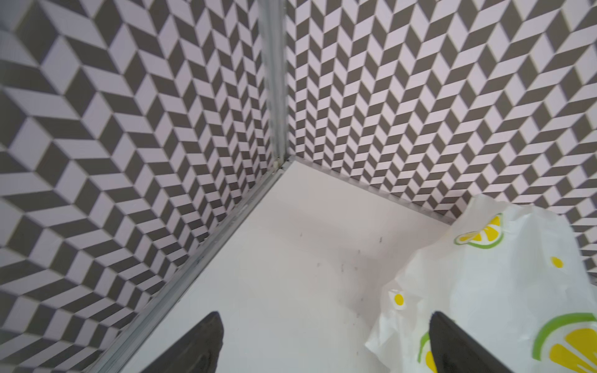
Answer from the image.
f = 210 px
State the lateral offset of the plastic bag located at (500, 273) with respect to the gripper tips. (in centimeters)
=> 21.0 right
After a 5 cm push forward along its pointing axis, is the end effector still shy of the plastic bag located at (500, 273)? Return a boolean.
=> True
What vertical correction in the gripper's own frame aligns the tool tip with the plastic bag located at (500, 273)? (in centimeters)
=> 8.6 down
